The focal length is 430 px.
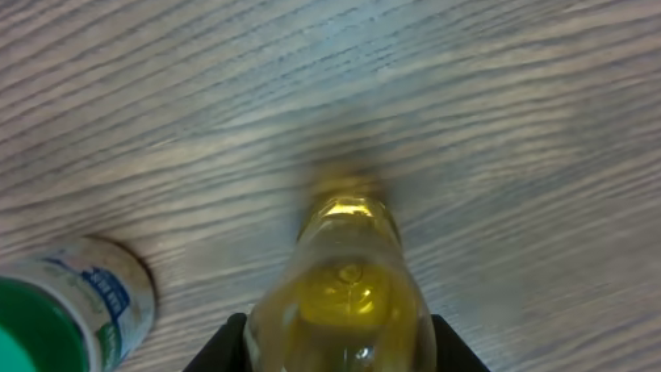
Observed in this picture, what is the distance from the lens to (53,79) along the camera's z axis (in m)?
0.213

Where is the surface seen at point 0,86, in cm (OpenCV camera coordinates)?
(-16.2, -4.9, 21.4)

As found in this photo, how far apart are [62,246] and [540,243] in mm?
232

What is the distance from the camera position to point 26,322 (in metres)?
0.148

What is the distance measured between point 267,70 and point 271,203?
65mm

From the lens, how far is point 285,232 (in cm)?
21.8

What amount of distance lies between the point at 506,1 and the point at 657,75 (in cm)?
8.4

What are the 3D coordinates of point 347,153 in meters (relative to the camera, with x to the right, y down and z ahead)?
(0.009, -0.016, 0.212)

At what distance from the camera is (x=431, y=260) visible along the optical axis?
21.7 centimetres

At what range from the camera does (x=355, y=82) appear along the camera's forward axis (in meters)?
0.207

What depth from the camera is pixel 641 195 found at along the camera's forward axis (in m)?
0.208

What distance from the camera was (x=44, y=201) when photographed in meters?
0.221

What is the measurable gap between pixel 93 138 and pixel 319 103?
0.374 feet

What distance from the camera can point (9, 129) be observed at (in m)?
0.217

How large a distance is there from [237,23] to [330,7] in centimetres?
4.5

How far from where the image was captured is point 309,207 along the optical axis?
21.6 centimetres

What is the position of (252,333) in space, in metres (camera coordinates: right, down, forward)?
(-0.015, 0.029, 0.085)

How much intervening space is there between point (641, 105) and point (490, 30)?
0.277 feet
